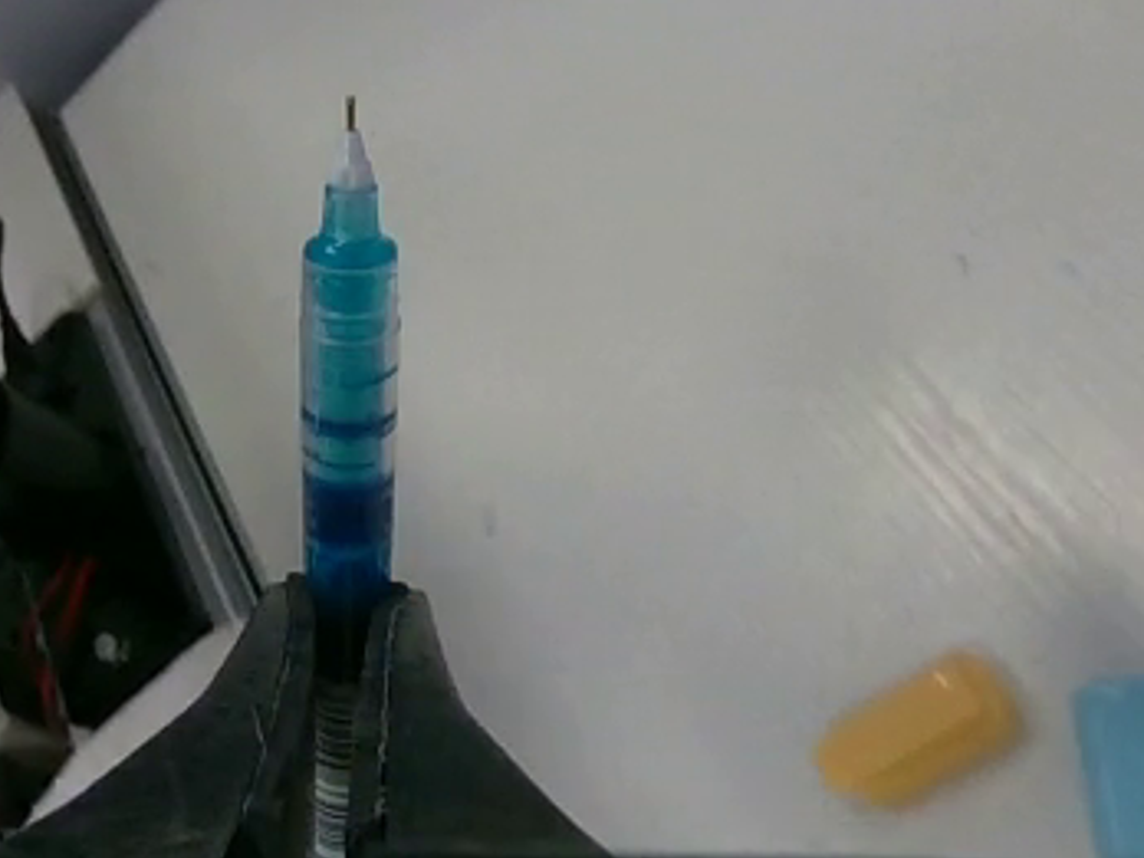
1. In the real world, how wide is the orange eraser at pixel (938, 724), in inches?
~1.0 inches
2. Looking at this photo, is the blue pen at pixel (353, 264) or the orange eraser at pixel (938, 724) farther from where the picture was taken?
the orange eraser
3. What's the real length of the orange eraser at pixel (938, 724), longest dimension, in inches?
~1.9 inches
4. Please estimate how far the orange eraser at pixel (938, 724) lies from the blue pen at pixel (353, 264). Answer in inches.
~9.3 inches
